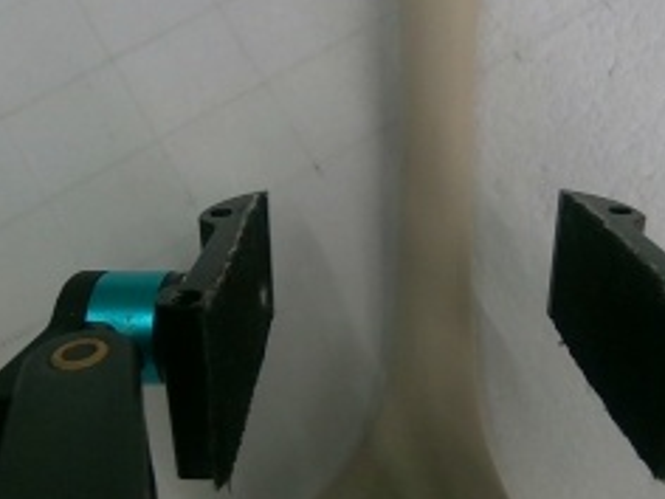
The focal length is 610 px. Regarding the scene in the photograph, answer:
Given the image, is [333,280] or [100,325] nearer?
[100,325]

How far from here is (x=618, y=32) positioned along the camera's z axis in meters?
0.124

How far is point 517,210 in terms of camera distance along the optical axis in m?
0.118

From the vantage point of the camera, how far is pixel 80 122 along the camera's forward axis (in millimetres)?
119

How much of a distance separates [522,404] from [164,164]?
0.266ft

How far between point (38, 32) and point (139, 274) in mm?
72

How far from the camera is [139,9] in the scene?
12.3cm

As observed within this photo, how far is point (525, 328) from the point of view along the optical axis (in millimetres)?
115

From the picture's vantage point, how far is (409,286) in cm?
11.6

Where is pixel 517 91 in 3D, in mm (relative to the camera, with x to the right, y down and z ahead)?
(38, -32, 122)

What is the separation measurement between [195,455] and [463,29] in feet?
0.316

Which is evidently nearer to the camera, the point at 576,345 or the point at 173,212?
the point at 576,345

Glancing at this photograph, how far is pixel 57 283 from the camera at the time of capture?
0.115m

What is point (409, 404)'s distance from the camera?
0.111 metres

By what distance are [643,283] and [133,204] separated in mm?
88

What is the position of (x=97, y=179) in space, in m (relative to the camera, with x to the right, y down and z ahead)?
(-0.045, -0.014, 0.118)

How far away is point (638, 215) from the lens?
0.282 ft

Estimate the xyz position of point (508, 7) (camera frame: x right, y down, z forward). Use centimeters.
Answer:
(3.7, -5.1, 12.4)

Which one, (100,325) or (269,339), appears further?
(269,339)

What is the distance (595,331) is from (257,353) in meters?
0.047

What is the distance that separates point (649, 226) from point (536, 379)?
0.038 meters
